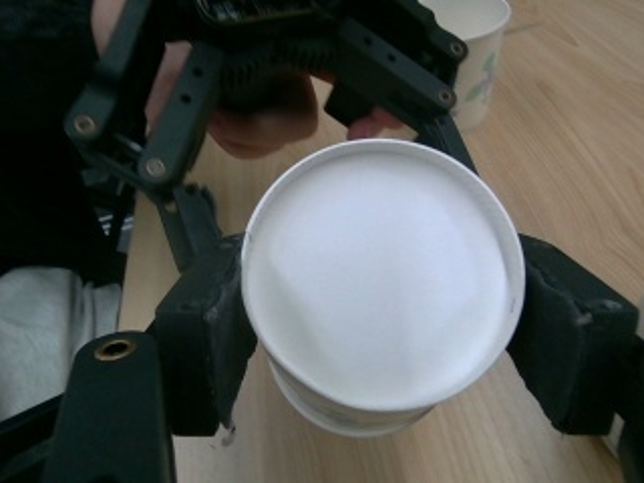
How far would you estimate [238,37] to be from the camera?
0.145 m

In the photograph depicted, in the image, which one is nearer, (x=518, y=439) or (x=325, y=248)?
(x=325, y=248)

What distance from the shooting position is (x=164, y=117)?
134 millimetres

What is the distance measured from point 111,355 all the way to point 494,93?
0.362 meters

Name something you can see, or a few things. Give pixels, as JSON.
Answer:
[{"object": "single upright cup", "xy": [471, 41]}]

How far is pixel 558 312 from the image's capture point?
0.247 ft

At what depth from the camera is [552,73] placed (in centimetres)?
35.6

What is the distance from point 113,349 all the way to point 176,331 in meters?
0.011

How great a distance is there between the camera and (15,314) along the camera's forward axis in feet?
0.917

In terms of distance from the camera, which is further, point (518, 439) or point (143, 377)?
point (518, 439)

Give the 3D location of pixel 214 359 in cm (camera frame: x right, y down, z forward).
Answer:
(-1.8, 2.0, 7.4)

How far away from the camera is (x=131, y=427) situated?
5.6 cm

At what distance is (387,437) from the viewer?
0.209 metres

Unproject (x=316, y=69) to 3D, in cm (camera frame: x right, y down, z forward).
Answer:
(-0.2, -6.1, 15.6)

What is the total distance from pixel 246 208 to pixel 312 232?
0.808 ft

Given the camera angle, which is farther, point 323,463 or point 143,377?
point 323,463

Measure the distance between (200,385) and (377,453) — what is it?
159 millimetres

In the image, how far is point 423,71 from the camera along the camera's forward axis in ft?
0.504
